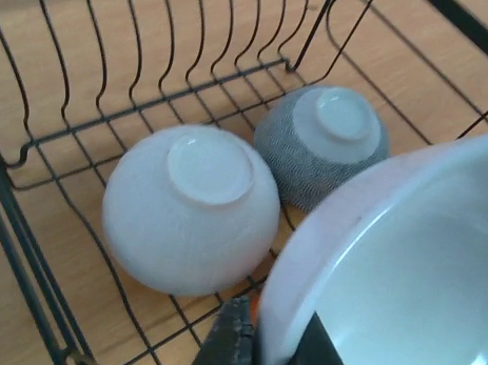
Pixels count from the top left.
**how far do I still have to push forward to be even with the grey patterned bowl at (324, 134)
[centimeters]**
21.3 cm more.

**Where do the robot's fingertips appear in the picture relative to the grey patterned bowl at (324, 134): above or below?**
The robot's fingertips appear below the grey patterned bowl at (324, 134) in the picture.

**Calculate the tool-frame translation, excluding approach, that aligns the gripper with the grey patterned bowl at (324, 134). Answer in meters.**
You'd move 0.037 m right and 0.030 m down.

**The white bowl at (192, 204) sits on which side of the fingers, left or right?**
Left, that's it.

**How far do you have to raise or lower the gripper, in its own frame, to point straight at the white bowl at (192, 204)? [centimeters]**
Go 4.2 cm down.

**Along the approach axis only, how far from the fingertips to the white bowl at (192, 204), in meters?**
Still 0.129 m.

